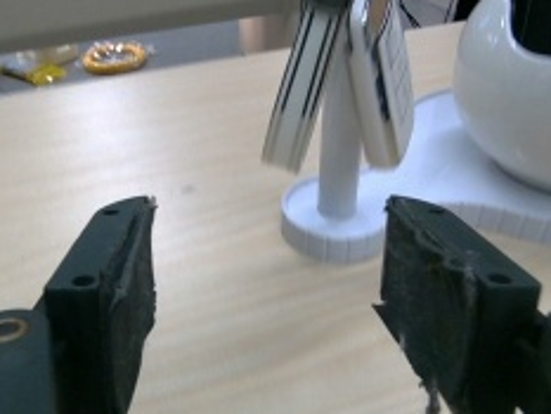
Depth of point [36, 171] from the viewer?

Approx. 32.4 cm

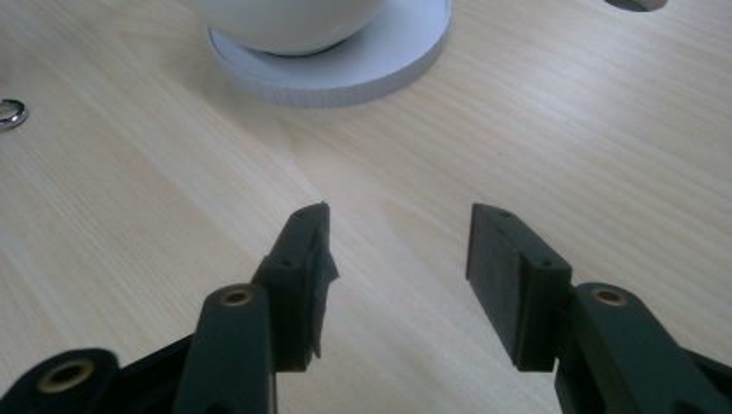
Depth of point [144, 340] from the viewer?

Approx. 16.2 cm

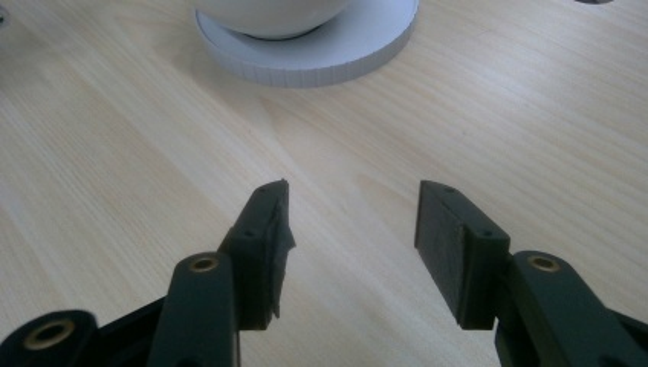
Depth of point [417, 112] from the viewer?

Approx. 20.1 cm

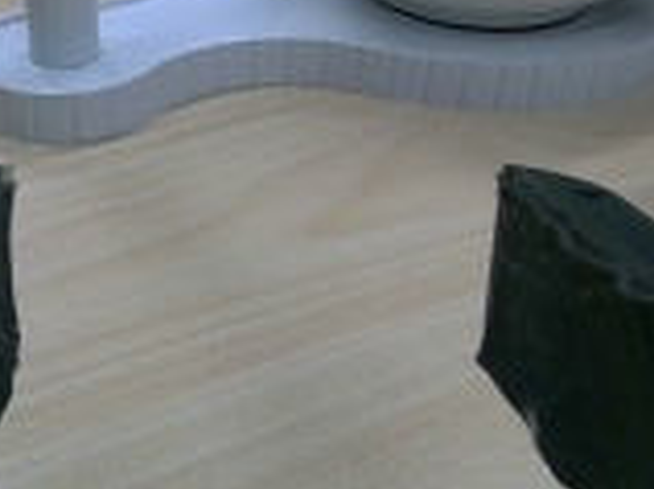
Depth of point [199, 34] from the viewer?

Approx. 25.3 cm

